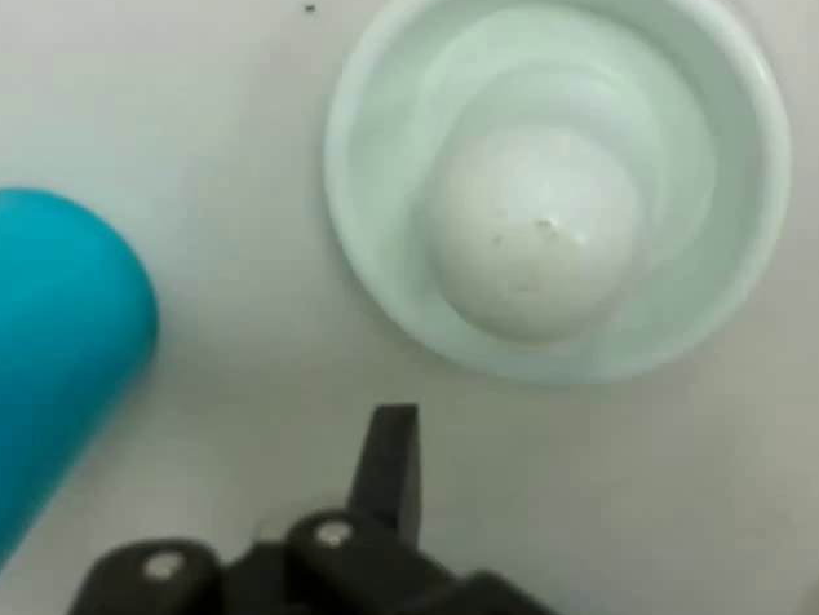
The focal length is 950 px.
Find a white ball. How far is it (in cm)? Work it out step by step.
Location: (535, 198)
Endpoints: (534, 125), (534, 341)
Size in pixels = 341 - 125 = 216 px
Real size ≈ 4.0 cm
Distance from the camera = focal length × real size / size in pixels = 950 × 4.0 / 216 = 17.6 cm
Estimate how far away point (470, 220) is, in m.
0.168
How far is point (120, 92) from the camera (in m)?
0.233
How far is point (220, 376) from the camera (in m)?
0.270
